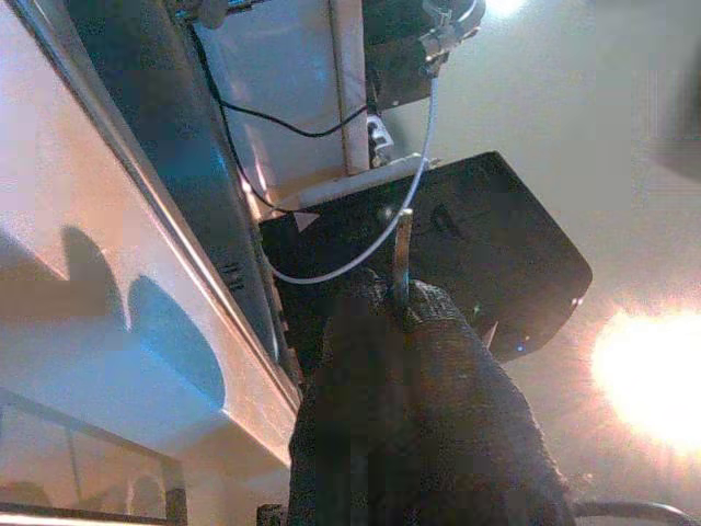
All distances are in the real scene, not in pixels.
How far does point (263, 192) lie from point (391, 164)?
257 millimetres

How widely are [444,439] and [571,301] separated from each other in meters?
0.732

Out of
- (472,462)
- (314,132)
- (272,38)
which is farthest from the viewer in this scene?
(314,132)

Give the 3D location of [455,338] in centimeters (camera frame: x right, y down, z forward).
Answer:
(1.7, 1.1, 7.1)

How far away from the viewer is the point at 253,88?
646 mm

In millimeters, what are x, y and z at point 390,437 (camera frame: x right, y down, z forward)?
(6, 23, 60)

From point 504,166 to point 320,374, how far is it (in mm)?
804

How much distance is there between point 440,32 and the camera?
430 mm

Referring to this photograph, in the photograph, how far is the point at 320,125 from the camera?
74.7cm

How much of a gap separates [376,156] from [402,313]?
847 millimetres

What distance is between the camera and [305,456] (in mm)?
61

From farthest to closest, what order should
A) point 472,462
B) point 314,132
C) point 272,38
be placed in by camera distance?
point 314,132, point 272,38, point 472,462

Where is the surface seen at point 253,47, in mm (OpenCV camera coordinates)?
(-129, -298, 594)

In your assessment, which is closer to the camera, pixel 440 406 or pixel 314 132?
pixel 440 406

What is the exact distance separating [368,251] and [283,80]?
0.294 meters

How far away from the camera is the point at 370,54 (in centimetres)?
69.8

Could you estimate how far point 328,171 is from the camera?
839 millimetres

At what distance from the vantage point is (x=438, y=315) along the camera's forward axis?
0.076 metres

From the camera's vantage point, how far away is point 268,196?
85.1cm

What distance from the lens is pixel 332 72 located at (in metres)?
0.662

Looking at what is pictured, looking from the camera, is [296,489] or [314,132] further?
[314,132]

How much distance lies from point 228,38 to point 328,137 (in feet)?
0.786
